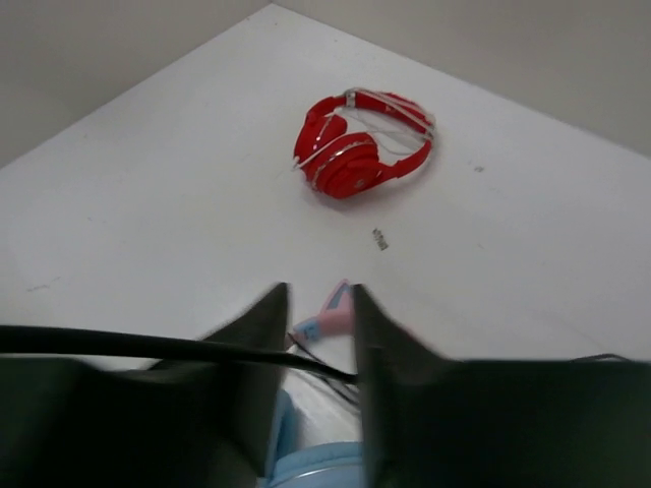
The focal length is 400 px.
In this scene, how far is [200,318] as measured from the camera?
0.441 metres

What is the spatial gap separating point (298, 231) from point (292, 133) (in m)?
0.178

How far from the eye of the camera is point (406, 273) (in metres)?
0.445

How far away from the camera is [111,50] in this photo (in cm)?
64.9

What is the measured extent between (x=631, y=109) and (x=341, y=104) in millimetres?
371

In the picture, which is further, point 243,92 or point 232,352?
point 243,92

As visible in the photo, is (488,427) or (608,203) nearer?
(488,427)

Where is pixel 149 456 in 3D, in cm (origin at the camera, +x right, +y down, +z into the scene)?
(-2.1, 2.4, 4.5)

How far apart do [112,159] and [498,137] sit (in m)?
0.567

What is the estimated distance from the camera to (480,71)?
0.589 meters

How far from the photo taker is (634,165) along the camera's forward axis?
1.626ft

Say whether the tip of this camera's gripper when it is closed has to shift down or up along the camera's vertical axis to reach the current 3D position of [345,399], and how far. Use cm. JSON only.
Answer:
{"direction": "down", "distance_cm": 13.0}

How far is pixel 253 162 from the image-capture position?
56.7cm

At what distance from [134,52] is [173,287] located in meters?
0.457

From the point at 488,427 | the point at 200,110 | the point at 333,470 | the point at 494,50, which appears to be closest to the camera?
the point at 488,427

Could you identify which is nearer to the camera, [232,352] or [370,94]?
[232,352]

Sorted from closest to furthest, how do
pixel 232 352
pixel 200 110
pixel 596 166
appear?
pixel 232 352, pixel 596 166, pixel 200 110

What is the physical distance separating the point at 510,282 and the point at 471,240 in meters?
0.064

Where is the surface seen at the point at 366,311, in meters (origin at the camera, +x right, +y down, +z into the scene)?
(0.009, 0.020, 0.111)

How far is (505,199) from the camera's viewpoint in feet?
1.599

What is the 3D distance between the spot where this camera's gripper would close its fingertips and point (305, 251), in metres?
0.328

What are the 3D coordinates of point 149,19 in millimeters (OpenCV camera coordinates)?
(-313, -373, 665)

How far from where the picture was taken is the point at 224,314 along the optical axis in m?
0.441

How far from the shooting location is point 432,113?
58.5cm

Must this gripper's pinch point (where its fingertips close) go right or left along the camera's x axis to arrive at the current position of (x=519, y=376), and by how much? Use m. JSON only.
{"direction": "right", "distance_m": 0.021}

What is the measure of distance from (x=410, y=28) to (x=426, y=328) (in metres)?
0.475

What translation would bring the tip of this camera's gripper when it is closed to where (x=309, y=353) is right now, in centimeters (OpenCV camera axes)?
(-1.9, 9.4, 25.5)
